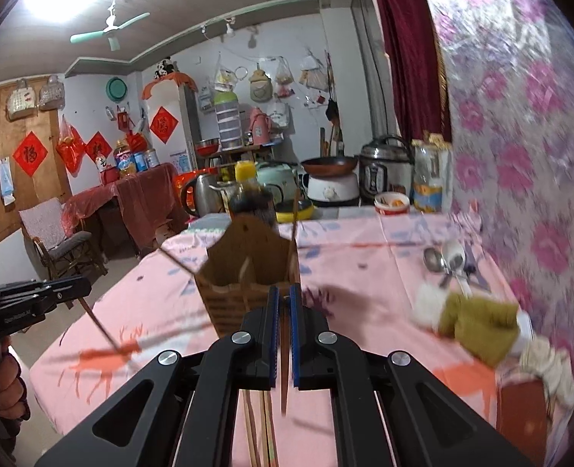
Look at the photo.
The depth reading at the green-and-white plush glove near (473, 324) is 228 millimeters.
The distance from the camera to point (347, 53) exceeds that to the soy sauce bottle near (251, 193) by 1373 millimeters.
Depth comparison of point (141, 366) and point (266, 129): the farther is point (266, 129).
